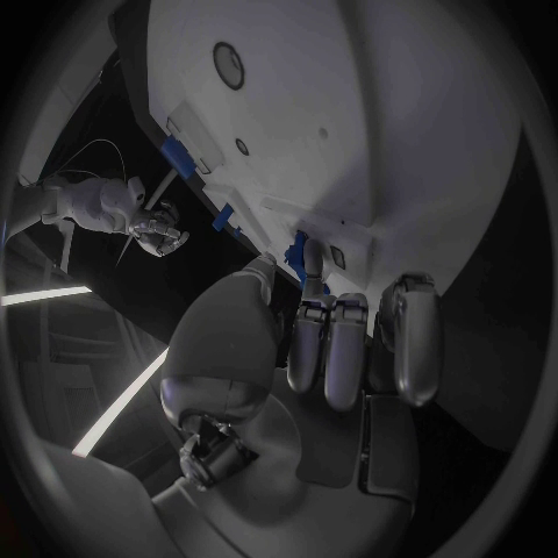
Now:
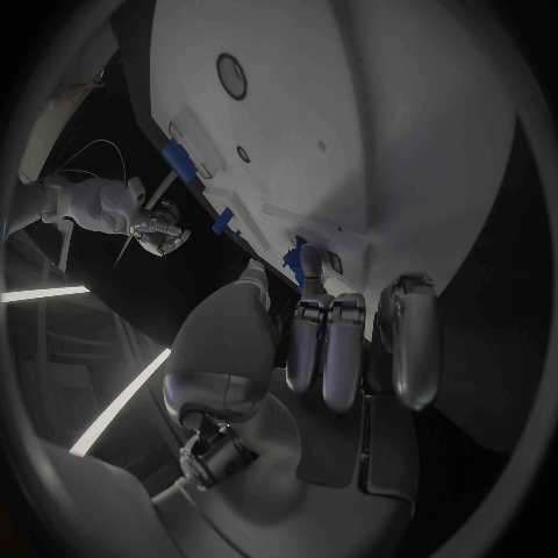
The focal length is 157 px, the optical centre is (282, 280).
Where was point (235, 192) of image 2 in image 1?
[235, 187]
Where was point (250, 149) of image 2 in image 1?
[249, 141]
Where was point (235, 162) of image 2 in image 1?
[234, 155]
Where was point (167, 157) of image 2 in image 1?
[166, 154]
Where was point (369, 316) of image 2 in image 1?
[371, 315]
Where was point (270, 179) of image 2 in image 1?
[270, 172]
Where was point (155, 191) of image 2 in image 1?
[154, 190]
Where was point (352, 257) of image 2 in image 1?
[356, 251]
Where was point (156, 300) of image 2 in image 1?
[158, 298]
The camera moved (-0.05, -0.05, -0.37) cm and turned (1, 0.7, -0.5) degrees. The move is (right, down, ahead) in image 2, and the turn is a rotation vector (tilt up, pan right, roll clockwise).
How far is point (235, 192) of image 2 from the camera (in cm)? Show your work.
Same point in image 1: (235, 187)
Lens distortion: too large to triangulate
Depth ~ 19.7 cm
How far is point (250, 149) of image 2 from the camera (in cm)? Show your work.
Same point in image 1: (249, 141)
Lens distortion: too large to triangulate
Depth ~ 9.0 cm
